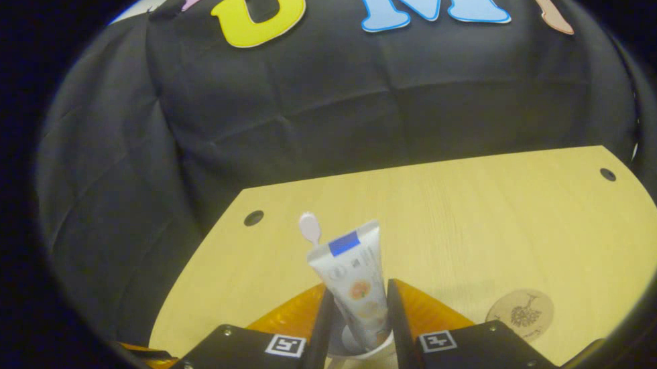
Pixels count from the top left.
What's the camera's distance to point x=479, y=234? 0.222 m
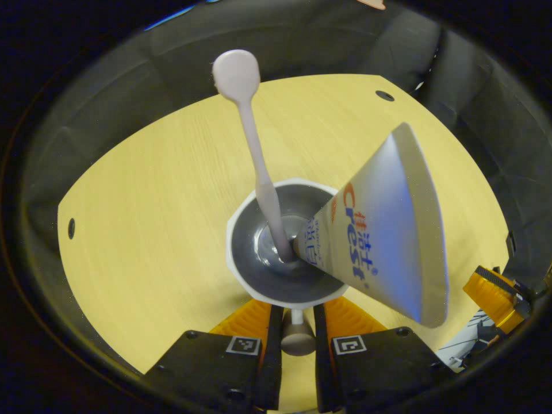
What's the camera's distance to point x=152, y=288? 0.209 m
